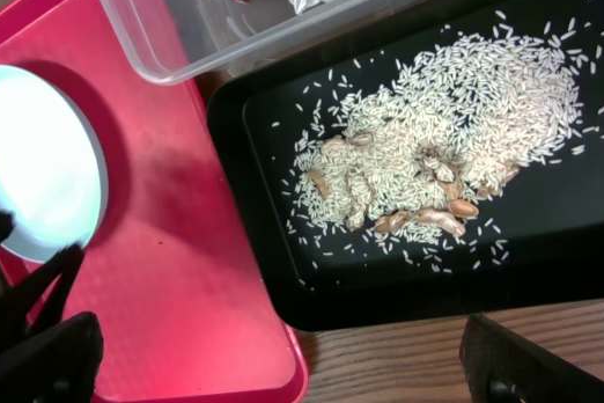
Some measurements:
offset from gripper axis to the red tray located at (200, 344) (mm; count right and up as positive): [-79, -211]
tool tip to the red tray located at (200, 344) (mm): 299
